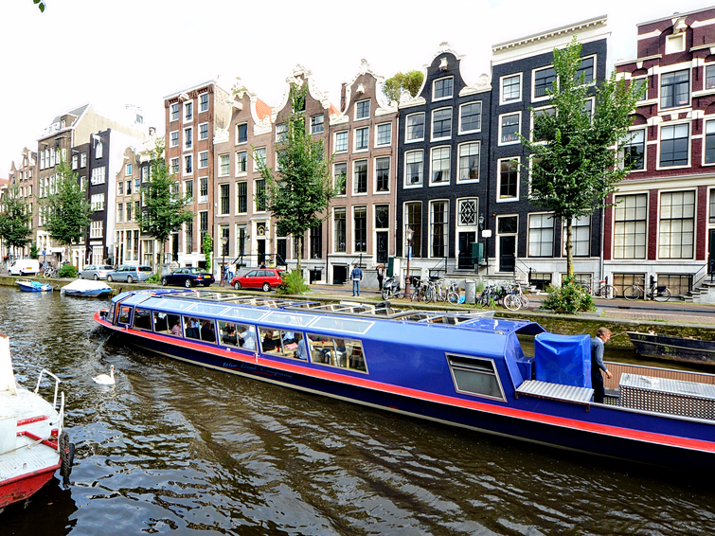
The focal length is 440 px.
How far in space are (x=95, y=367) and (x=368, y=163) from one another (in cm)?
2487

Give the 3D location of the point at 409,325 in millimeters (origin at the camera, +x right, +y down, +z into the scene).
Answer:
(1225, 1441, 11502)

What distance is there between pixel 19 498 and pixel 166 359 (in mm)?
9979

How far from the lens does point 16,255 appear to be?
205 ft

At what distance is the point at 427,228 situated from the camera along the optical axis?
32.7 meters

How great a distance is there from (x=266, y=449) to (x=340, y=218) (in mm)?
27369

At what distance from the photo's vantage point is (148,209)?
125 feet

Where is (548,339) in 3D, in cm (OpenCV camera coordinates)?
(401, 151, 1002)

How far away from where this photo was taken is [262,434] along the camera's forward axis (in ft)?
32.1

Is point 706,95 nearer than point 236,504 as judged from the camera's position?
No

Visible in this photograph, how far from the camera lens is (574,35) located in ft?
82.0

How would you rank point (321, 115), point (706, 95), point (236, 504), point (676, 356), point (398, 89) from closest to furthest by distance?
point (236, 504), point (676, 356), point (706, 95), point (321, 115), point (398, 89)

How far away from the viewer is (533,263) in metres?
29.6

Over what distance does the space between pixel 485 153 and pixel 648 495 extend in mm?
25630

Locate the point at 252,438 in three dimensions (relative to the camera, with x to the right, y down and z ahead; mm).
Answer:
(-2371, 3714, 9517)

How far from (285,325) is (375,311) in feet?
8.83

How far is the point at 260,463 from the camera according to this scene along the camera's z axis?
334 inches

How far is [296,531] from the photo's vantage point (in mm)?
6567

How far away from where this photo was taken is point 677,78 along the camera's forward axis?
2738 centimetres

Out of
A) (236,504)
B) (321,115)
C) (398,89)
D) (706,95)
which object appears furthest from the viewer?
(398,89)

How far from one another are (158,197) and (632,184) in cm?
3556

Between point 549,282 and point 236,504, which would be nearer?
point 236,504

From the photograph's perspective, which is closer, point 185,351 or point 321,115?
point 185,351
